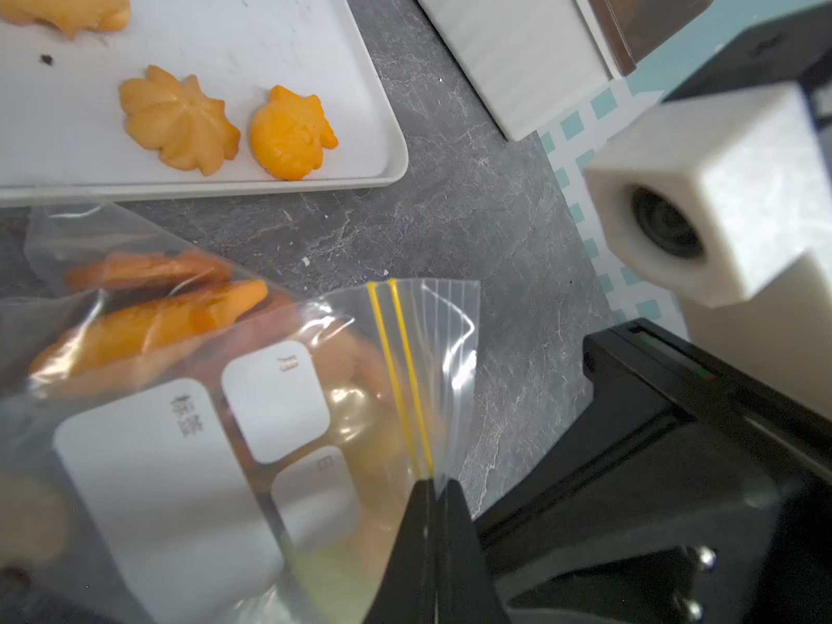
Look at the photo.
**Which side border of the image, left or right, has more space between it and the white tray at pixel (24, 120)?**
Right

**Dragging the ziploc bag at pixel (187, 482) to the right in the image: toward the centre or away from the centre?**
Toward the centre

